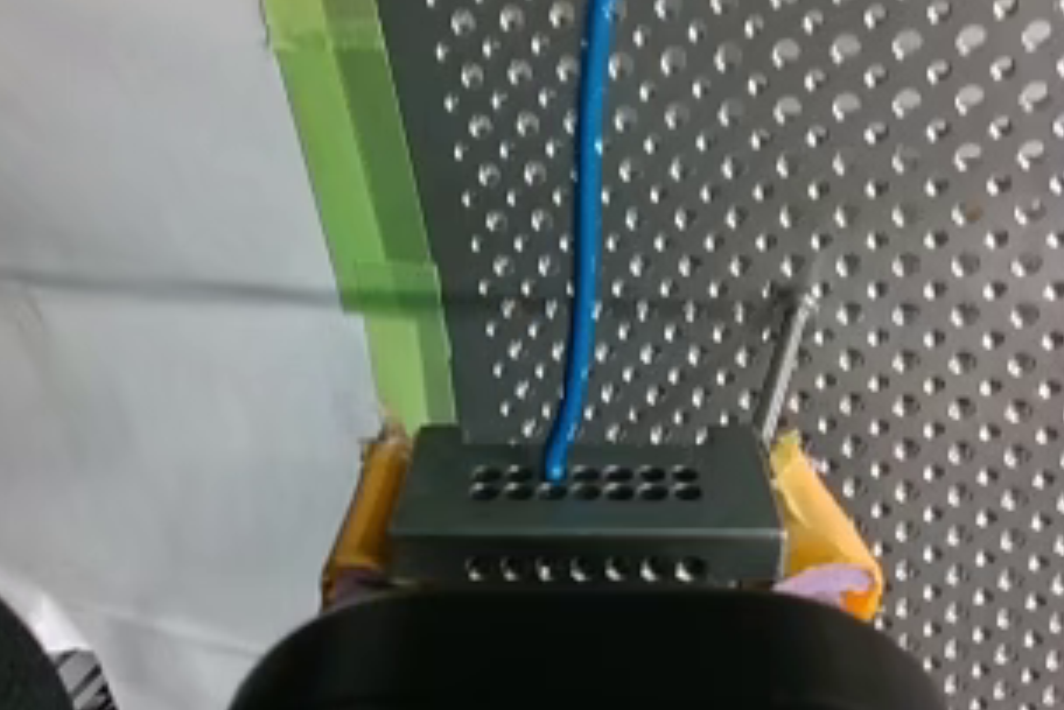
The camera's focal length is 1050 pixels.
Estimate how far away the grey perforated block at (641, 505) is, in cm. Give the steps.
Real span ~ 4.1 cm
Opposite edges: (397, 505), (775, 505)
Span in pixels = 775 - 397 = 378 px
Depth = focal length * real span / span in pixels = 1050 * 4.1 / 378 = 11.4 cm
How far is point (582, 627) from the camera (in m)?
0.081
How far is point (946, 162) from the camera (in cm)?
36.8
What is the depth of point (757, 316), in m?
0.416
